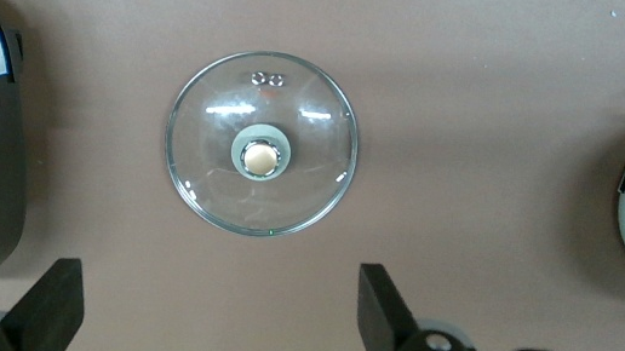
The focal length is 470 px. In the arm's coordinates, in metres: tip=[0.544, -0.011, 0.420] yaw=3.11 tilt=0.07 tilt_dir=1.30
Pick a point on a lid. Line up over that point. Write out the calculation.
Lid: at (262, 131)
Spot straight below the gripper: (248, 108)
Gap right in the picture ≈ 0.016 m
Gap up in the picture ≈ -0.024 m
Picture right, in the arm's axes = (cos(yaw), sin(yaw)) = (cos(3.11), sin(3.11)) = (-1.000, 0.032)
Picture up, in the arm's axes = (-sin(yaw), cos(yaw)) = (-0.032, -1.000)
Move = gap right × picture right + gap up × picture up = 0.016 × (-1.000, 0.032) + (-0.024) × (-0.032, -1.000) = (-0.015, 0.025) m
New position = tip + move = (0.544, -0.011) + (-0.015, 0.025) = (0.529, 0.014) m
Distance to move = √((-0.015)² + 0.025²) = 0.029 m
Lined up before the move (within 0.02 m)? 0.029 ≥ 0.02, so no
